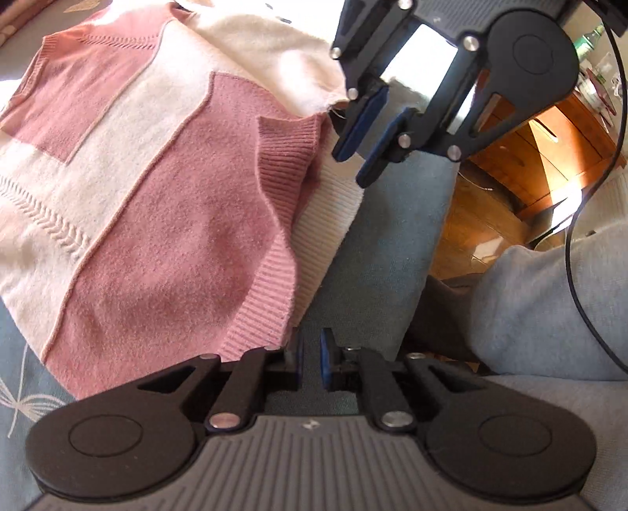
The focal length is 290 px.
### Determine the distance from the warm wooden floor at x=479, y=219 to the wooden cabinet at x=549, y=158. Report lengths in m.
Estimated: 0.508m.

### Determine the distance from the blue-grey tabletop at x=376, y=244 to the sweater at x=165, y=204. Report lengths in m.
Estimated: 0.163m.

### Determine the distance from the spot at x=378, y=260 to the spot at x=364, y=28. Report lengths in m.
Estimated: 0.164m.

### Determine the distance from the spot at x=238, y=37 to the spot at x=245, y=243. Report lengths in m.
Estimated: 0.278m.

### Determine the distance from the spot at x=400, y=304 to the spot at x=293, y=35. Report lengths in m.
Estimated: 0.341m.

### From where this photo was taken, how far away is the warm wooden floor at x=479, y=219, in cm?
About 129.7cm.

